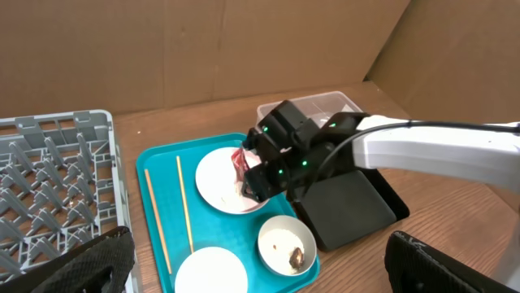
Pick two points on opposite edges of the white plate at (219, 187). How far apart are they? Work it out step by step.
Real span ≈ 17.2 cm
Opposite edges: (208, 153), (243, 214)
Span in the image = √((243 − 208)² + (214 − 153)²) = 70 px
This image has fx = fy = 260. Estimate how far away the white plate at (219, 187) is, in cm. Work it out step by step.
Distance from the camera = focal length × real span / span in the image = 260 × 17.2 / 70 = 63.9 cm
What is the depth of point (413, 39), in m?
0.926
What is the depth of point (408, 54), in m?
0.958
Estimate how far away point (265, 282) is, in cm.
50.5
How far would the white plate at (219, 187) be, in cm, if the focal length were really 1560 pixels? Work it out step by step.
Distance from the camera = focal length × real span / span in the image = 1560 × 17.2 / 70 = 383.3 cm
